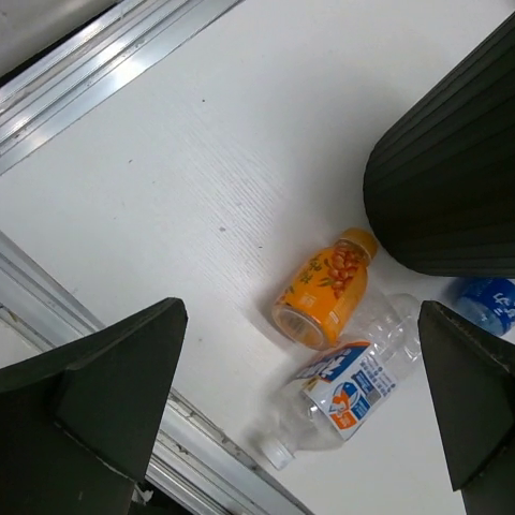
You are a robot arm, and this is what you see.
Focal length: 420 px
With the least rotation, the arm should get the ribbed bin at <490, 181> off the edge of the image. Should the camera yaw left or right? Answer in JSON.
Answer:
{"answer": "left"}
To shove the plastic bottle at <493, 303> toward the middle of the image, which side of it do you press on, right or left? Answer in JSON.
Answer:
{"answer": "right"}
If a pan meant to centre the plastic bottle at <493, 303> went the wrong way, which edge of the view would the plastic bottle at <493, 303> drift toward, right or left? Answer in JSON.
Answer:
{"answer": "right"}
